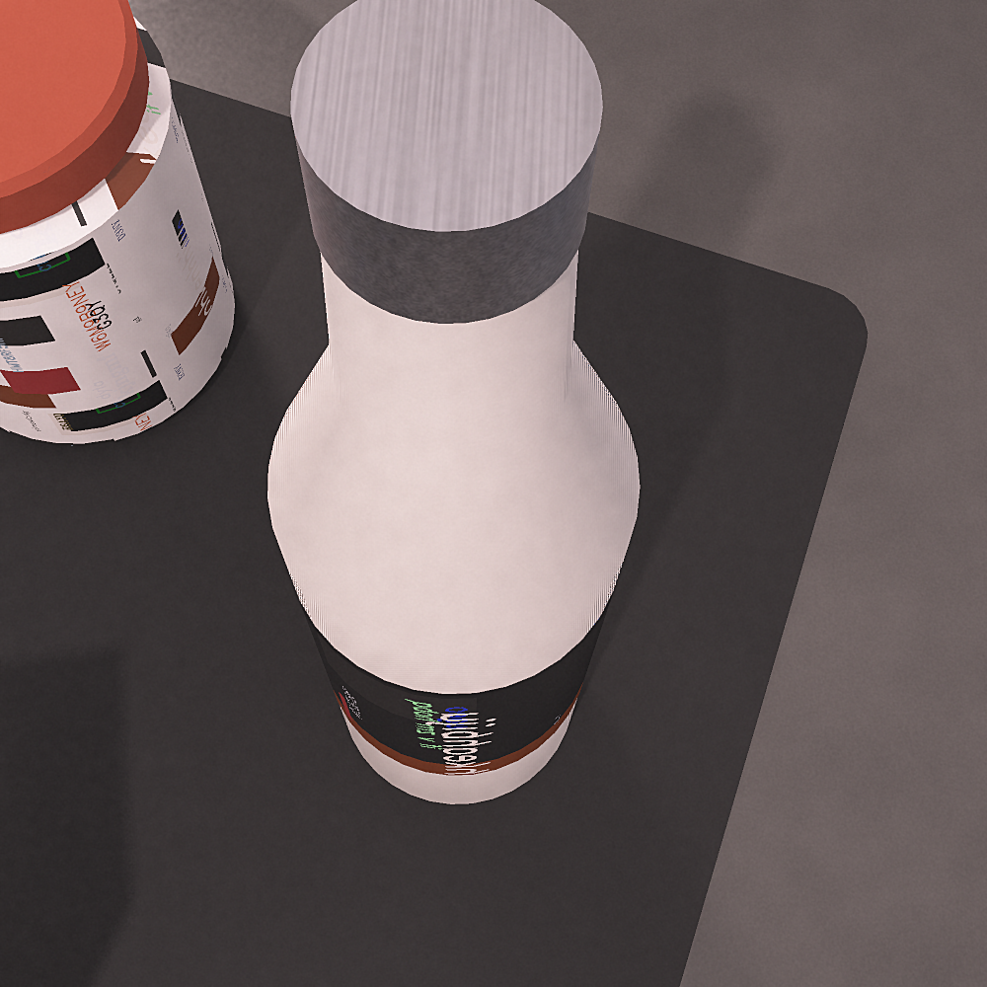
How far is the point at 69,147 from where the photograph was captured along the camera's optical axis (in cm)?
26.5

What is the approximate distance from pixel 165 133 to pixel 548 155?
189mm

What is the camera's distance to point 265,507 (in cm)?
35.8

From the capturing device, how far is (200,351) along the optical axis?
0.353 m

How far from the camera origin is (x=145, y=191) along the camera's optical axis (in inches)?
11.34

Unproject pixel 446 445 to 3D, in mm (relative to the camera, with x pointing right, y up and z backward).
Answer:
(-6, 6, -164)

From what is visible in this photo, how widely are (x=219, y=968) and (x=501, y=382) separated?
215 millimetres

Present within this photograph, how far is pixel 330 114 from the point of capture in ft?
0.413

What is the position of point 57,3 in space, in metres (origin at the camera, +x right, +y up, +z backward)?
(-0.092, 0.103, -0.278)

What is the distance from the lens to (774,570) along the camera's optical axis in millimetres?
354

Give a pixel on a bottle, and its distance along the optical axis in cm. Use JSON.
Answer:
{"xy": [451, 391], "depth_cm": 15.1}

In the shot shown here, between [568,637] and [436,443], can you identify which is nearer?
[436,443]

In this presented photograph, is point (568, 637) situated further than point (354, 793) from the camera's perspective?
No

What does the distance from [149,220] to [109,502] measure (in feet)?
0.306

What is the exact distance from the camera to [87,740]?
0.333m

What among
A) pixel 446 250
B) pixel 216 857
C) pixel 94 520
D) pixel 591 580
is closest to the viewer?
pixel 446 250

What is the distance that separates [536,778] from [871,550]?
0.110m

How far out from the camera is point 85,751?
1.091 feet
